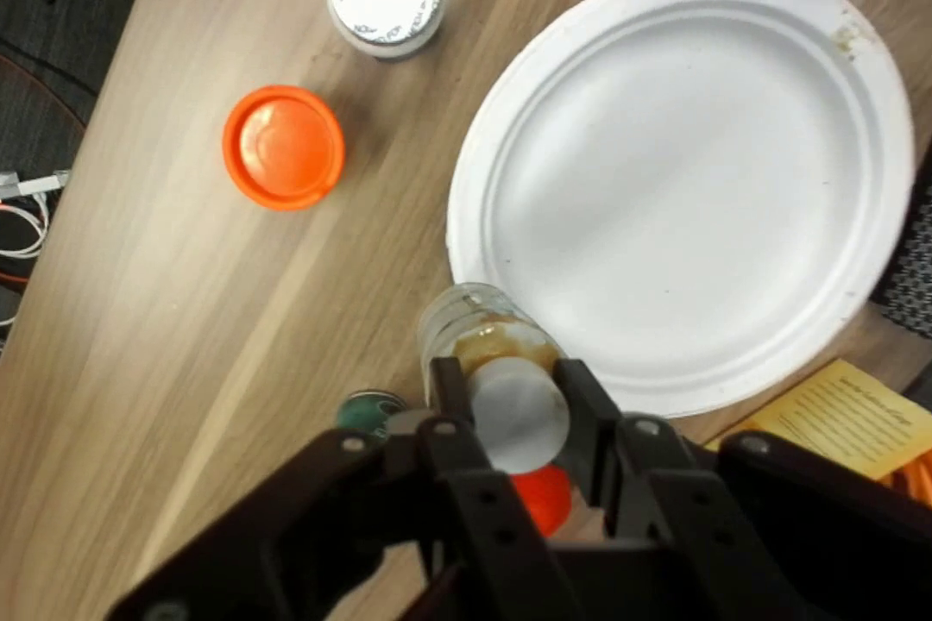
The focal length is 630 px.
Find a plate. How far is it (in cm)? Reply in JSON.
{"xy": [686, 169], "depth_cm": 31.5}
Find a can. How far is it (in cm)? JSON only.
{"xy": [371, 404], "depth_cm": 34.6}
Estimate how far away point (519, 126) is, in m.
0.294
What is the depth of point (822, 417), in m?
0.324
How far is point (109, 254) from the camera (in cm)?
33.7
